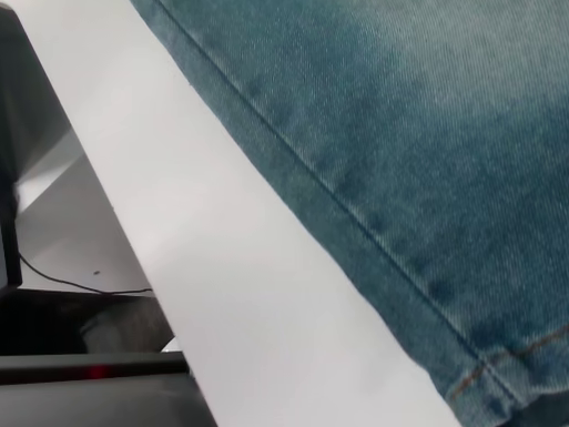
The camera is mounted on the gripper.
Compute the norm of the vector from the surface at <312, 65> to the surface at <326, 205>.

Roughly 6.1 cm

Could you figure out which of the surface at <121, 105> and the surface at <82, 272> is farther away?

The surface at <82, 272>

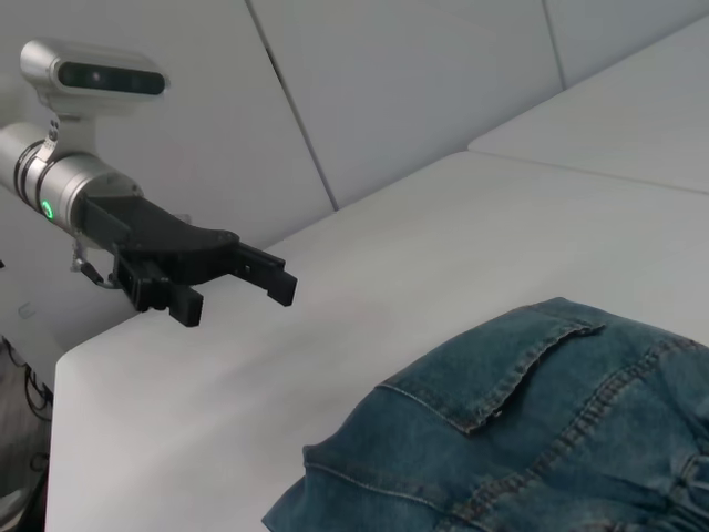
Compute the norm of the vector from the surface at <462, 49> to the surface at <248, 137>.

Roughly 30.7 cm

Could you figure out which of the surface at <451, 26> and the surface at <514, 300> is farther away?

The surface at <451, 26>

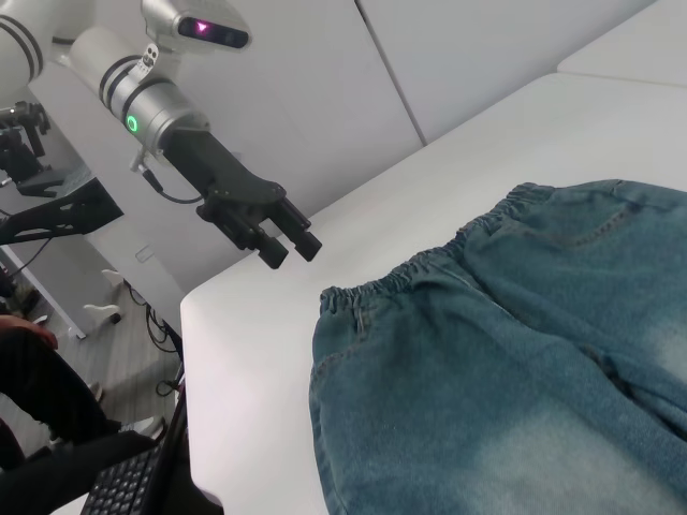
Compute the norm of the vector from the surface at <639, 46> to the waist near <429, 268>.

Roughly 45.7 cm

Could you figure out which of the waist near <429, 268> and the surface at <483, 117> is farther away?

The surface at <483, 117>

